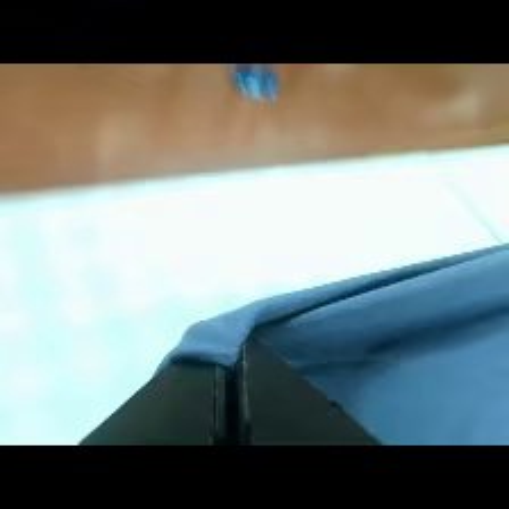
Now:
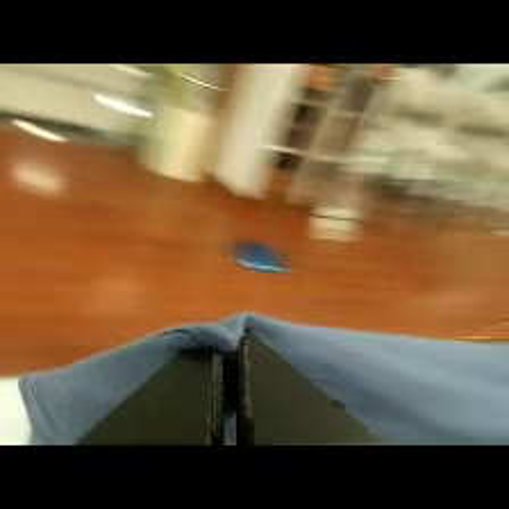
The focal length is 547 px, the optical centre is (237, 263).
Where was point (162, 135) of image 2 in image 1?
out of view
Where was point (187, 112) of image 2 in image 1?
out of view
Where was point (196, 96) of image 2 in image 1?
out of view
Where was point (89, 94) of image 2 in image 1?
out of view
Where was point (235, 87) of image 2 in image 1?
out of view
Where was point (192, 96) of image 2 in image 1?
out of view
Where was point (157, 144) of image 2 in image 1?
out of view
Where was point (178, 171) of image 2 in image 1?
out of view
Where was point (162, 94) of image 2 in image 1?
out of view
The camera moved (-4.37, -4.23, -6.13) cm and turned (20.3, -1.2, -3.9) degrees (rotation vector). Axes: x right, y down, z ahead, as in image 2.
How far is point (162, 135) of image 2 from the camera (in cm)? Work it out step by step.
In image 1: out of view, so can't triangulate
Estimated depth ≈ 66.6 cm
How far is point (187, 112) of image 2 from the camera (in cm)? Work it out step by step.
In image 1: out of view, so can't triangulate
Estimated depth ≈ 64.7 cm
